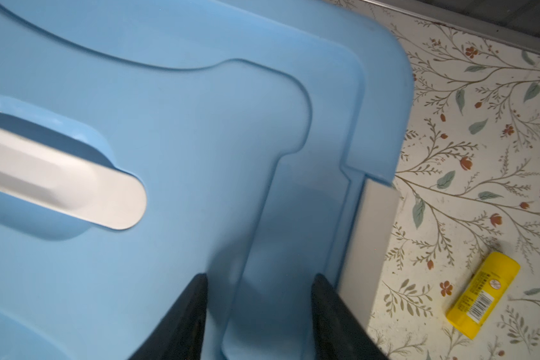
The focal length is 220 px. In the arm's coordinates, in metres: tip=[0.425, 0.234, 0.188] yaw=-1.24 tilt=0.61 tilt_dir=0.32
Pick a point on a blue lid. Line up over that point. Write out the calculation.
Blue lid: pixel (229, 89)
Spot straight below the gripper: (257, 286)
Gap right in the image ≈ -0.013 m
Gap up in the image ≈ 0.084 m
Image right, in the arm's axes = (cos(yaw), sin(yaw)) = (cos(-1.24), sin(-1.24)) = (0.325, -0.946)
Image up, in the arm's axes = (-sin(yaw), cos(yaw)) = (0.946, 0.325)
Move = gap right × image right + gap up × image up = -0.013 × (0.325, -0.946) + 0.084 × (0.946, 0.325) = (0.075, 0.040) m
New position = tip + move = (0.425, 0.234) + (0.075, 0.040) = (0.500, 0.274) m
Length of the move = √(0.075² + 0.040²) = 0.085 m
Lined up already (within 0.02 m)? 0.085 ≥ 0.02, so no
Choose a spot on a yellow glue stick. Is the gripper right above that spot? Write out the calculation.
Yellow glue stick: pixel (494, 276)
Spot straight below the gripper: (257, 286)
Gap right in the image ≈ 0.271 m
Gap up in the image ≈ -0.050 m (as if seen from straight overhead; perspective puts the point's pixel above the landing spot)
Image right, in the arm's axes = (cos(yaw), sin(yaw)) = (cos(-1.24), sin(-1.24)) = (0.325, -0.946)
Image up, in the arm's axes = (-sin(yaw), cos(yaw)) = (0.946, 0.325)
Move = gap right × image right + gap up × image up = 0.271 × (0.325, -0.946) + (-0.050) × (0.946, 0.325) = (0.041, -0.273) m
New position = tip + move = (0.425, 0.234) + (0.041, -0.273) = (0.466, -0.039) m
Length of the move = √(0.041² + (-0.273)²) = 0.276 m
Lined up (within 0.02 m)? 0.276 ≥ 0.02, so no
